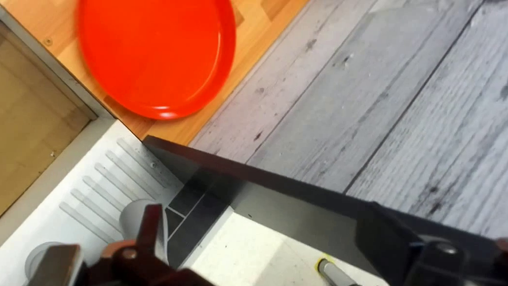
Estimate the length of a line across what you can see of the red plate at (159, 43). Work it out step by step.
Actual span ≈ 16.5 cm
Opposite edges: (85, 59), (232, 59)
Span in the image = 232 - 85 = 147 px
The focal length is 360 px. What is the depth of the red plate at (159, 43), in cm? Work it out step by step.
Depth = focal length * actual span / span in the image = 360 * 16.5 / 147 = 40.4 cm
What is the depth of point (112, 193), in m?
0.41
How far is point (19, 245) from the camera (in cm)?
36.9
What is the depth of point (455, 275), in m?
0.10
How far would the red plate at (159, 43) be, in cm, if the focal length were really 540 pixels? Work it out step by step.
Depth = focal length * actual span / span in the image = 540 * 16.5 / 147 = 60.6 cm
